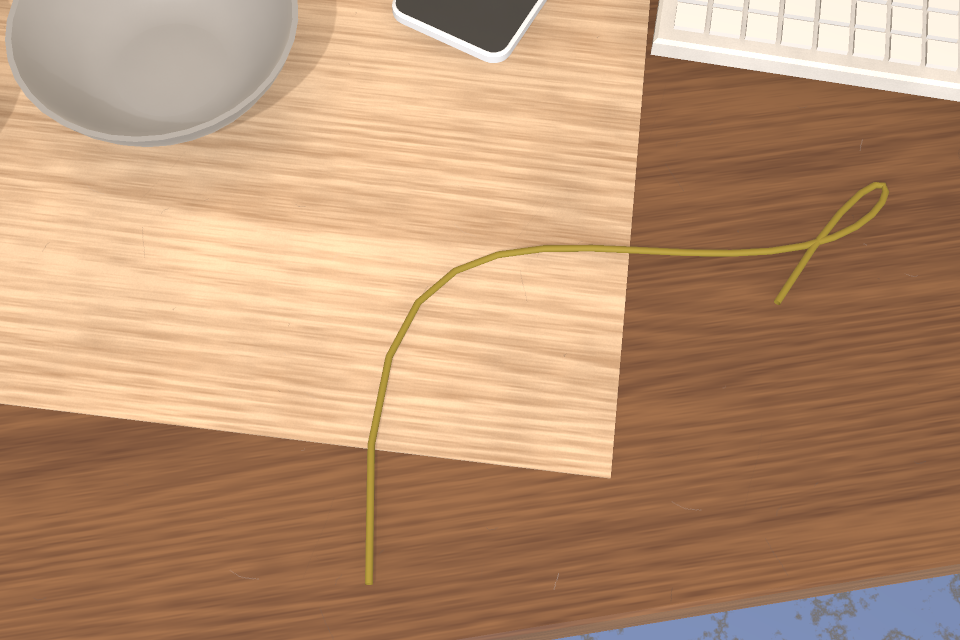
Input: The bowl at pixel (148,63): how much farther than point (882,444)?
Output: 8.3 centimeters
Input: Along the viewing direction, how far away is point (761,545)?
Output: 52.8 centimeters
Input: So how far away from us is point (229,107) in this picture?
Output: 61.4 centimeters
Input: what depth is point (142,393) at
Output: 55.6 centimeters
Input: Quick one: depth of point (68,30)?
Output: 62.3 centimeters
